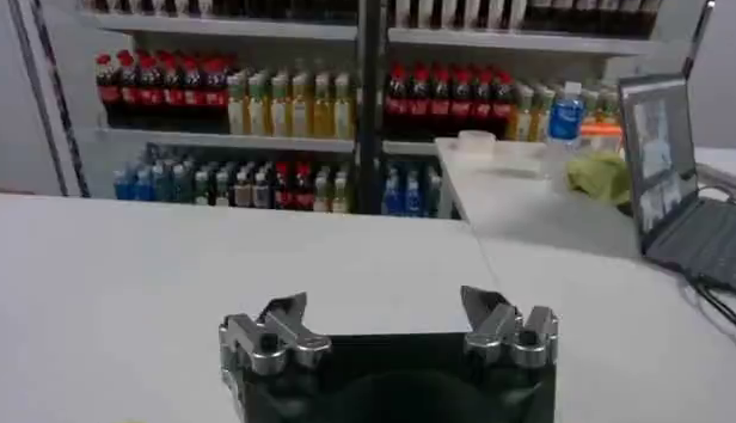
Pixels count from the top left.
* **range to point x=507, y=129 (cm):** 135.8
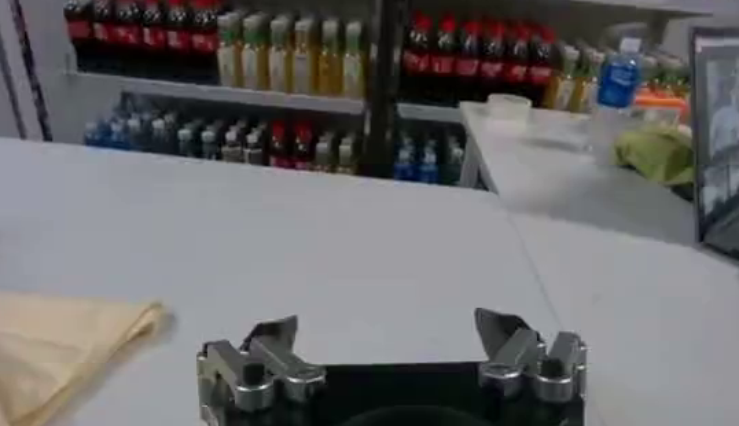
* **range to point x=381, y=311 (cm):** 37.4
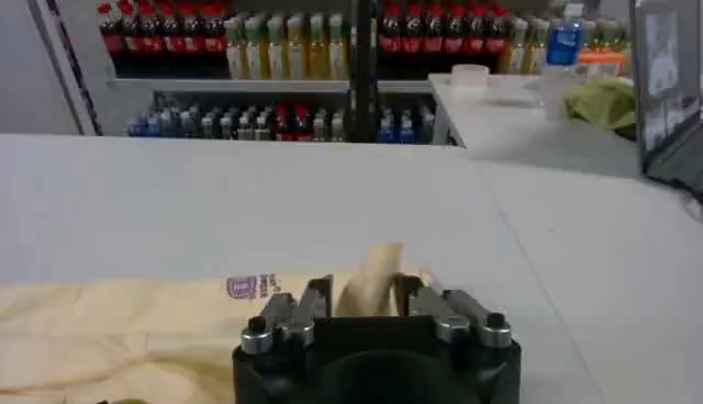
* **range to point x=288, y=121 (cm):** 134.9
